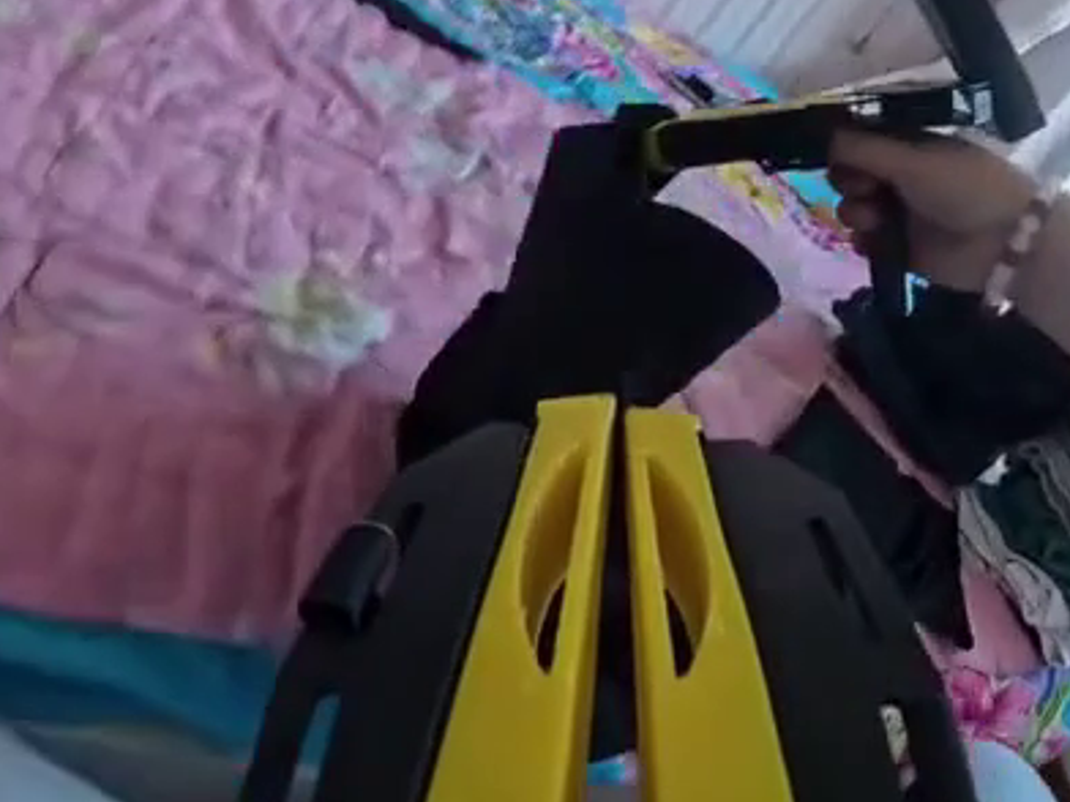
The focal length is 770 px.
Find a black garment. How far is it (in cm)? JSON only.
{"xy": [913, 530], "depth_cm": 84.9}
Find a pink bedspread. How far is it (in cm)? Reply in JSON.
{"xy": [102, 265], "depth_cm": 41.5}
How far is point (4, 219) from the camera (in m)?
0.386
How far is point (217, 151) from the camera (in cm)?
55.9
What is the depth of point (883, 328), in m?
1.039
